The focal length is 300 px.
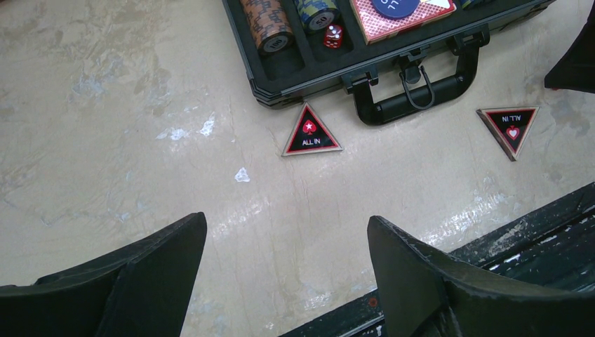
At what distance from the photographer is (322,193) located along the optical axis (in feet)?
1.131

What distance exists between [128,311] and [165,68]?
1.119 feet

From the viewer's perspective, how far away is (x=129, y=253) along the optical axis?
3.61 inches

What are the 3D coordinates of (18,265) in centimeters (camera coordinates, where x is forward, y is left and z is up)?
(34.6, 32.6, -11.0)

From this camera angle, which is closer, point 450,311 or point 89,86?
point 450,311

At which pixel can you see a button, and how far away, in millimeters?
[312, 133], 343 millimeters

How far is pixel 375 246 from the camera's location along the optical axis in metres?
0.133

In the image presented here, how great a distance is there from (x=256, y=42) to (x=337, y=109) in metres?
0.116

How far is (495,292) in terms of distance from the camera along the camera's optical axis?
0.056 meters

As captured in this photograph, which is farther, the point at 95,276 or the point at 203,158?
the point at 203,158

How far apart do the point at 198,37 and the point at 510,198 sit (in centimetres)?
40.7

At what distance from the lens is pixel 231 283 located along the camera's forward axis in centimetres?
34.0

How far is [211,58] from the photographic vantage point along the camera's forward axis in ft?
1.175

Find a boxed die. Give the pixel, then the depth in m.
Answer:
(332,35), 0.306 m

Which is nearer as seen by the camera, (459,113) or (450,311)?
(450,311)

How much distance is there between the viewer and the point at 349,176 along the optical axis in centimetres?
34.5

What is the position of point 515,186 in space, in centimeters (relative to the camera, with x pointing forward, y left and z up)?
(34.0, -24.3, -1.9)

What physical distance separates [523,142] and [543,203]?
72 millimetres

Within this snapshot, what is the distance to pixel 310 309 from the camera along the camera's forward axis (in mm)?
336
